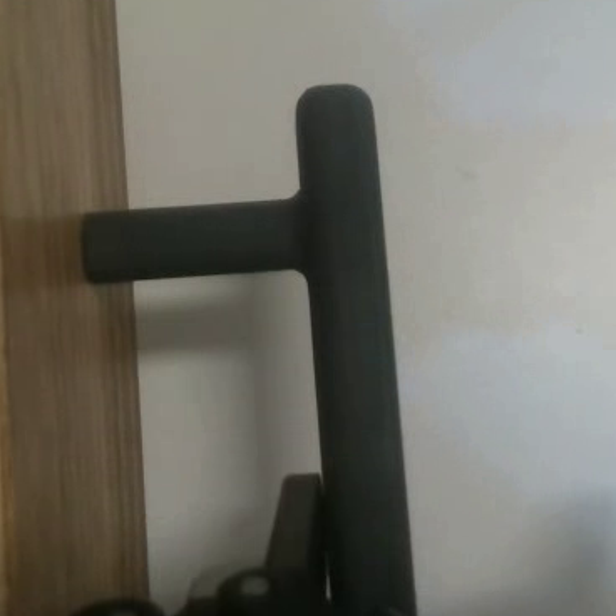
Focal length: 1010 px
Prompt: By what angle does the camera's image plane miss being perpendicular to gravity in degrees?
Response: Roughly 7°.

